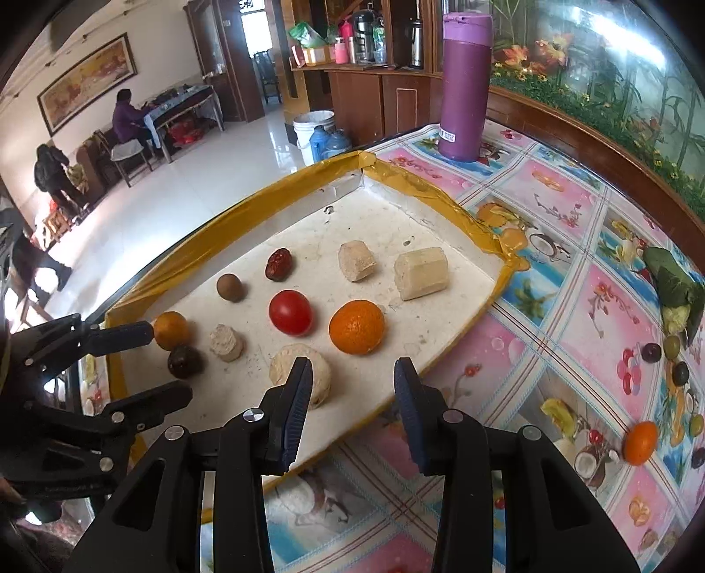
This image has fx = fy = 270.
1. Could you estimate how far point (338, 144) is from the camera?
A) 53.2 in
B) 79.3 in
A)
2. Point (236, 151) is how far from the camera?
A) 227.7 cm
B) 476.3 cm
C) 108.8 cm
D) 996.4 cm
A)
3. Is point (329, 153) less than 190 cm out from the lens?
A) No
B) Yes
B)
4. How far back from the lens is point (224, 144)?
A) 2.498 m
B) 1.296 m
A)
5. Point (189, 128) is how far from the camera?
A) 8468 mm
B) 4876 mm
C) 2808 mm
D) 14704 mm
C)
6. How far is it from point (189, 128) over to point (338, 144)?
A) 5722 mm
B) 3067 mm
B)
